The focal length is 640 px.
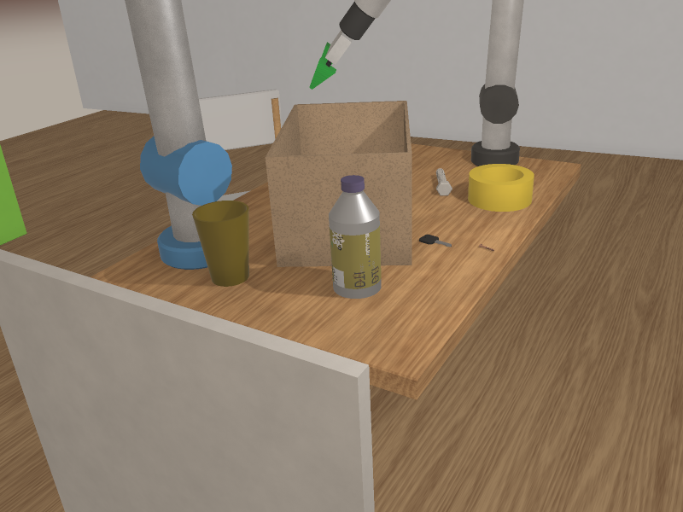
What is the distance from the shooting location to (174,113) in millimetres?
870

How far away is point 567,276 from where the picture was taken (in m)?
2.751

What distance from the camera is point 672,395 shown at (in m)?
2.033

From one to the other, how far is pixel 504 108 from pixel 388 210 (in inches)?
18.50

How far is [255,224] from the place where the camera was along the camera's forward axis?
1.096 m

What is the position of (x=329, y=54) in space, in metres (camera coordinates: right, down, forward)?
(-0.024, -0.391, 1.232)

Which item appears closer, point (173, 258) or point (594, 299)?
point (173, 258)

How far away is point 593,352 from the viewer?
7.409ft

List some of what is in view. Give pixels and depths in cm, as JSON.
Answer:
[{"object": "bolt", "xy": [443, 184], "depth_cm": 115.6}, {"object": "cup", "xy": [224, 241], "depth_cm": 86.2}, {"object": "bottle", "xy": [355, 241], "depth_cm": 81.6}, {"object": "key", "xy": [432, 240], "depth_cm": 99.6}]

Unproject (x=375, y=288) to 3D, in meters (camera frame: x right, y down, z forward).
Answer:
(0.045, 0.043, 0.859)

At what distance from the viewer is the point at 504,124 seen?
1.256 m

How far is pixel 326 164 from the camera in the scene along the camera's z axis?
0.871 metres

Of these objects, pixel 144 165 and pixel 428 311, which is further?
pixel 144 165

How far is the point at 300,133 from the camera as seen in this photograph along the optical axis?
1.157 meters

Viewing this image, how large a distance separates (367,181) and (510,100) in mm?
487

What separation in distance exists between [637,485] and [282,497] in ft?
4.604

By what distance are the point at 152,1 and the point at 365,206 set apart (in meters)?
0.373

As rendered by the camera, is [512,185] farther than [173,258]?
Yes
